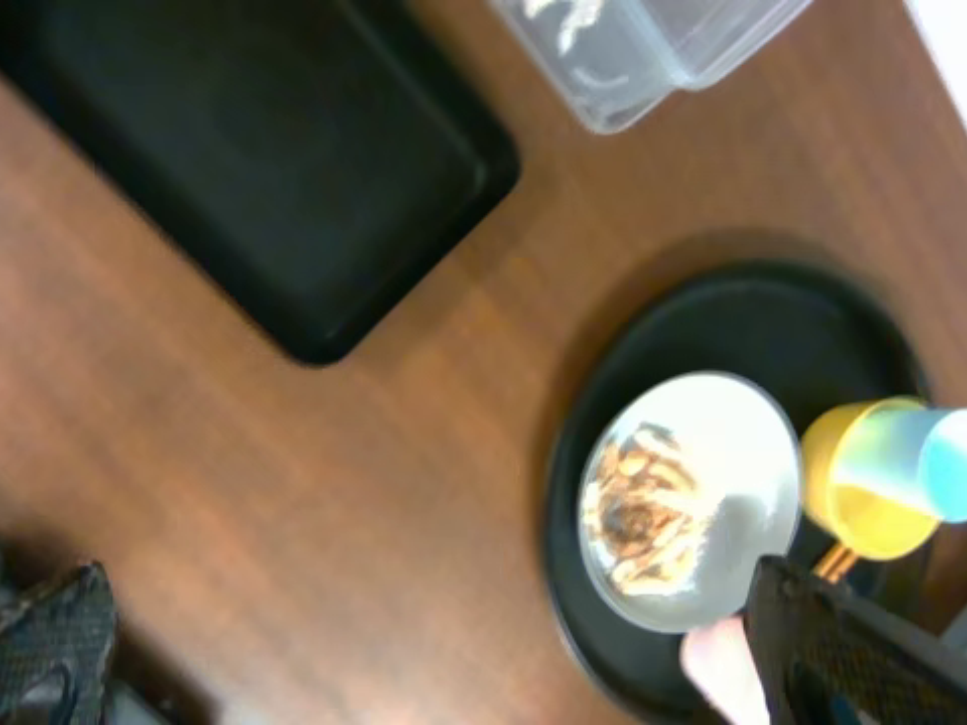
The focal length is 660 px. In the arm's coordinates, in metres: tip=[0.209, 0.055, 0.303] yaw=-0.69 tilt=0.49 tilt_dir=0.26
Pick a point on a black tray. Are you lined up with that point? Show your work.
Black tray: pixel (281, 121)
Where the gripper would land: (284, 386)
Error right in the image ≈ -0.001 m
Error up in the image ≈ 0.156 m
Image right, in the arm's axes = (cos(yaw), sin(yaw)) = (cos(-0.69), sin(-0.69)) = (0.771, -0.637)
Image up, in the arm's axes = (-sin(yaw), cos(yaw)) = (0.637, 0.771)
Move = error right × image right + error up × image up = -0.001 × (0.771, -0.637) + 0.156 × (0.637, 0.771) = (0.099, 0.121) m
Goal = tip + move = (0.209, 0.055) + (0.099, 0.121) = (0.308, 0.176) m
Length of the move = √(0.099² + 0.121²) = 0.156 m
Lined up (within 0.02 m)? 0.156 ≥ 0.02, so no
